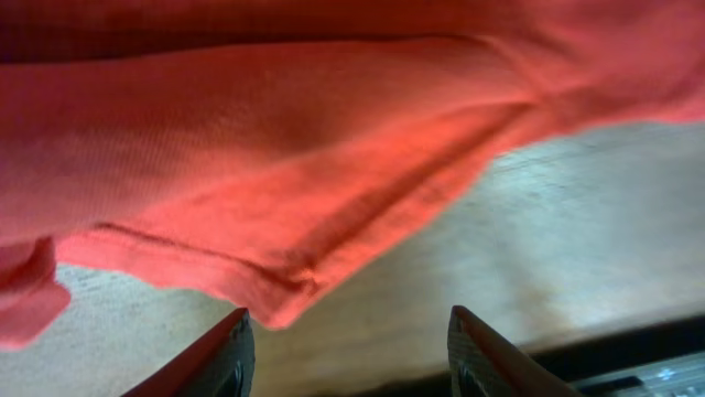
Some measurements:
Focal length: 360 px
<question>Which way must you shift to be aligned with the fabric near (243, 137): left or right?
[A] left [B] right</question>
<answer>[A]</answer>
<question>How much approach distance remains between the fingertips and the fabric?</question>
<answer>0.9 inches</answer>
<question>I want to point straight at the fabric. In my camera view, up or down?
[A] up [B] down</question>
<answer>[A]</answer>
